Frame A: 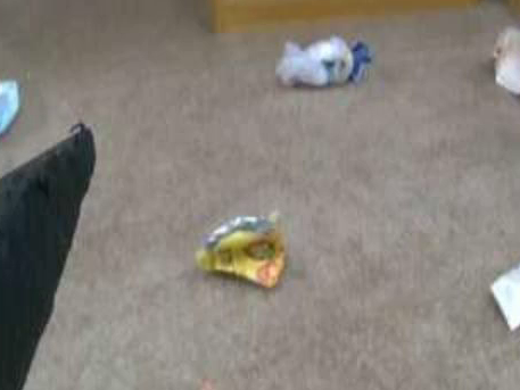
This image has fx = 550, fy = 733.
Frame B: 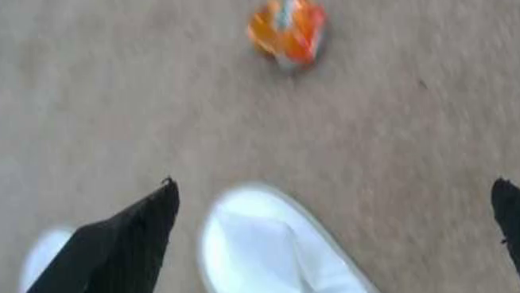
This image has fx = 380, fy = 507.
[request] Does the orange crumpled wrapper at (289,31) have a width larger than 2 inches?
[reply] yes
